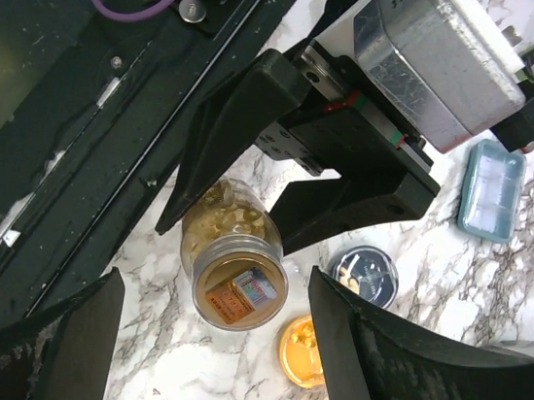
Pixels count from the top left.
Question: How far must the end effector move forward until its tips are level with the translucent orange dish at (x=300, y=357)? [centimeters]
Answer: 7.3 centimeters

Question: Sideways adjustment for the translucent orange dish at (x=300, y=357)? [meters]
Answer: right by 0.078 meters

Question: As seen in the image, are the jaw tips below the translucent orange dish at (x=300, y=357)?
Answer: no

